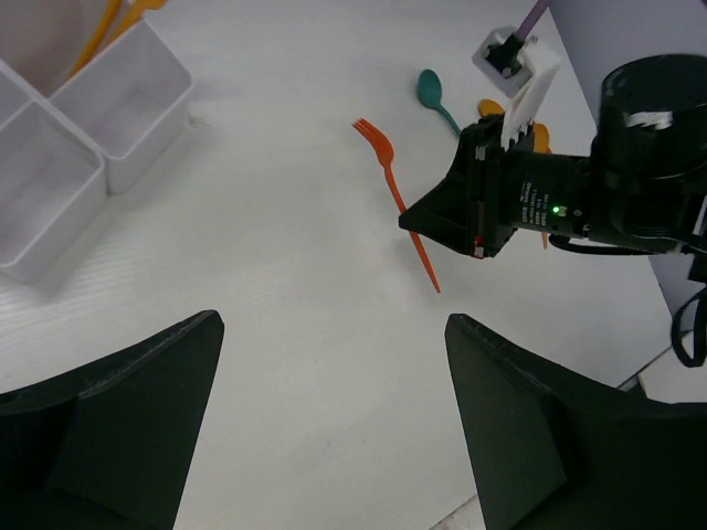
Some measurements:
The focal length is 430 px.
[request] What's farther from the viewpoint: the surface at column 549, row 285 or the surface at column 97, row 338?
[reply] The surface at column 549, row 285.
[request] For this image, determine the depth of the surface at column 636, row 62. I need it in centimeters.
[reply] 21.9 cm.
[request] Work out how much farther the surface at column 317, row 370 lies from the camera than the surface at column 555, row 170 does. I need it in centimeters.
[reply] 11.8 cm.
